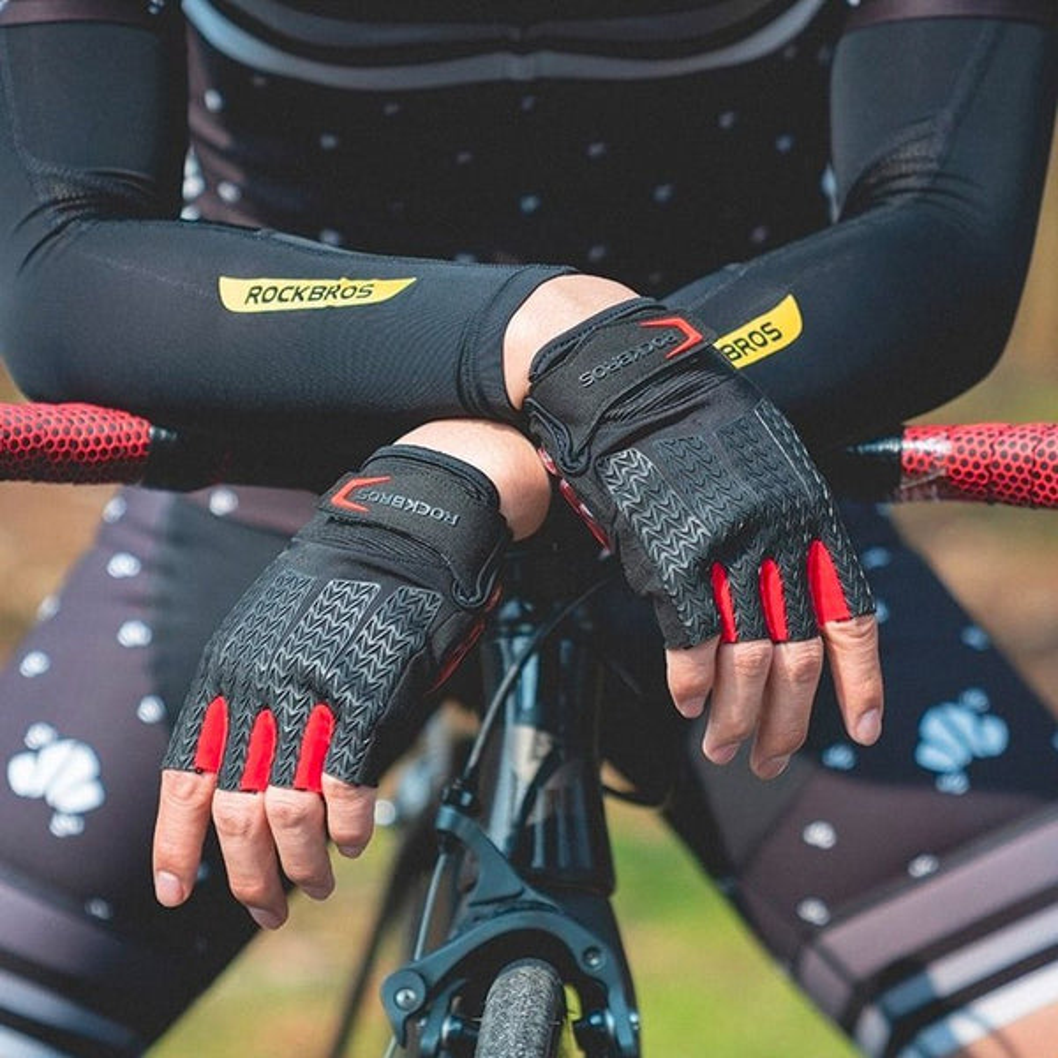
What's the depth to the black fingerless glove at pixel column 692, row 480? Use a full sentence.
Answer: From the viewpoint of this photo, the black fingerless glove at pixel column 692, row 480 is 1076 millimetres away.
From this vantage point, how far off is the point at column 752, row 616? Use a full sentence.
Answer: Looking through the camera, the point at column 752, row 616 is about 1072 millimetres away.
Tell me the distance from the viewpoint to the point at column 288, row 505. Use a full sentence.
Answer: From the viewpoint of this photo, the point at column 288, row 505 is 1463 millimetres away.
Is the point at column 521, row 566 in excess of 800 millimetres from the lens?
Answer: Yes.
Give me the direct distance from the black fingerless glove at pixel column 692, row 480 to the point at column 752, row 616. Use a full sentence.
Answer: The 3D distance between the black fingerless glove at pixel column 692, row 480 and the point at column 752, row 616 comes to 57 millimetres.
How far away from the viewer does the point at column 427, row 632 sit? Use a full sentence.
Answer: The range from the camera to the point at column 427, row 632 is 1060 millimetres.
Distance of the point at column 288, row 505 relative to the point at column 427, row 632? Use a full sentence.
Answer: The distance separating the point at column 427, row 632 and the point at column 288, row 505 is roughly 416 millimetres.
